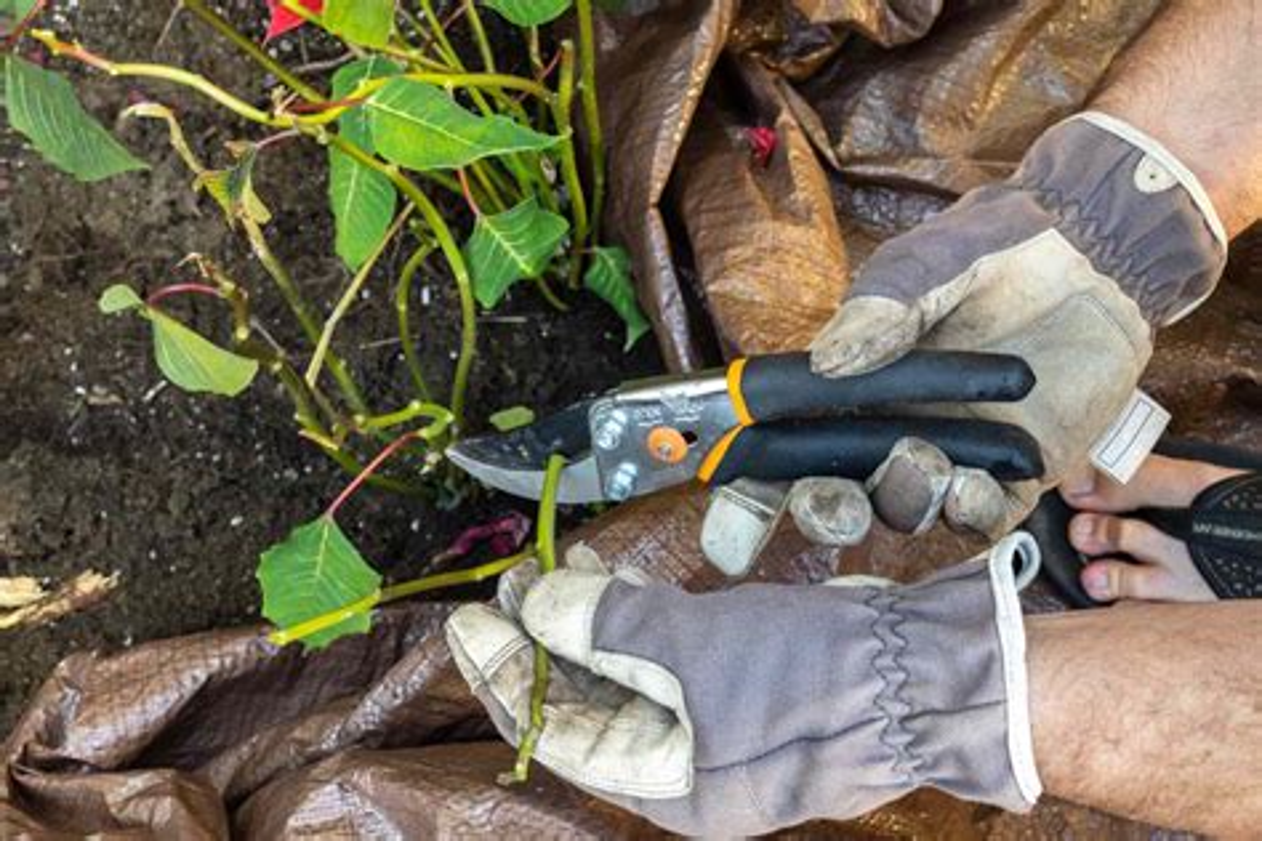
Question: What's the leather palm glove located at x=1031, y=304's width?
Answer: Around 10.2 cm

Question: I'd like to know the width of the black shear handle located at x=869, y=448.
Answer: Around 2.0 cm

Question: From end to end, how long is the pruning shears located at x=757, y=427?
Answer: Around 21.1 cm

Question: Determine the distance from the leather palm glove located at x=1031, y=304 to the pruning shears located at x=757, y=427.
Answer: Around 12.6 cm

